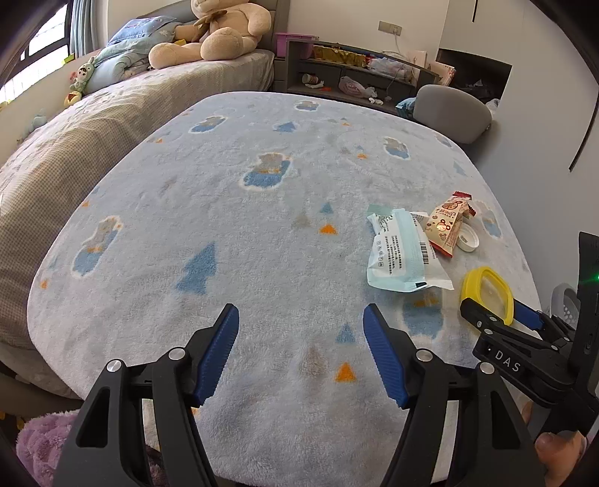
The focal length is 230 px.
Q: For my depth test, please say which of the spot at x=294, y=73 and the spot at x=351, y=232 is the farther object.
A: The spot at x=294, y=73.
Q: Depth of the spot at x=260, y=97 from the viewer? Use cm.
A: Around 46.8 centimetres.
Q: How far away from the viewer does the spot at x=241, y=131 sit? Use cm.
A: Around 33.5 centimetres.
